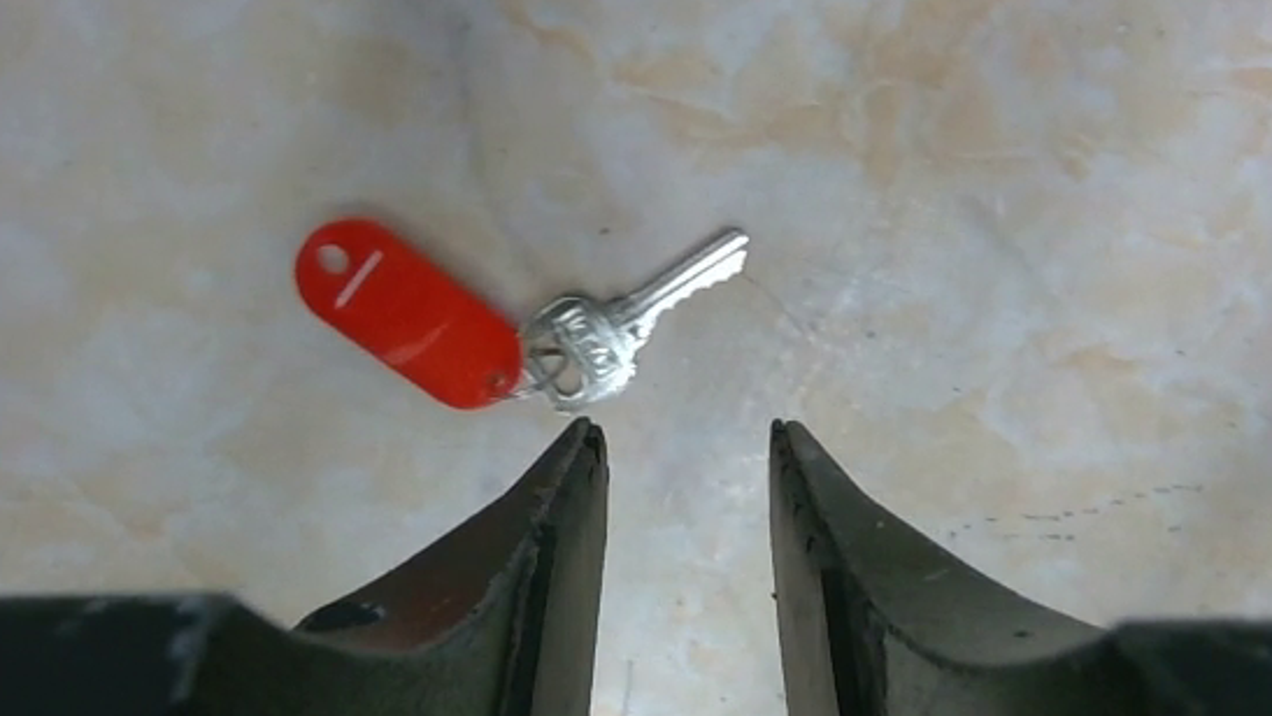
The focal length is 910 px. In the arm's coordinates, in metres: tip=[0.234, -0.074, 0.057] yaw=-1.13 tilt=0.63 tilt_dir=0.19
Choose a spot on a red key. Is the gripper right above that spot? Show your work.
Red key: at (359, 275)
Spot straight below the gripper: (652, 364)
Error right in the image ≈ -0.057 m
Error up in the image ≈ 0.022 m
Image right, in the arm's axes = (cos(yaw), sin(yaw)) = (cos(-1.13), sin(-1.13)) = (0.427, -0.904)
Image up, in the arm's axes = (-sin(yaw), cos(yaw)) = (0.904, 0.427)
Move = error right × image right + error up × image up = -0.057 × (0.427, -0.904) + 0.022 × (0.904, 0.427) = (-0.004, 0.061) m
Goal = tip + move = (0.234, -0.074) + (-0.004, 0.061) = (0.230, -0.013) m
Distance to move = √((-0.004)² + 0.061²) = 0.061 m
Lined up (within 0.02 m)? 0.061 ≥ 0.02, so no
